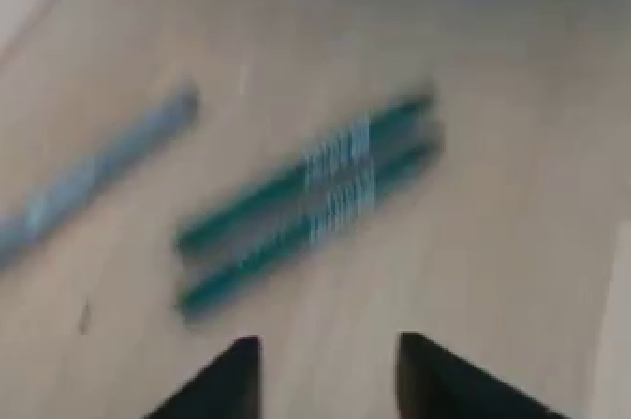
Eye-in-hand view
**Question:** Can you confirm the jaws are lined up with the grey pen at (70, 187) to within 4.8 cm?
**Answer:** No.

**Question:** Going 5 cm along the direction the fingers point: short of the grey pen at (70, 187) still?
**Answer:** Yes.

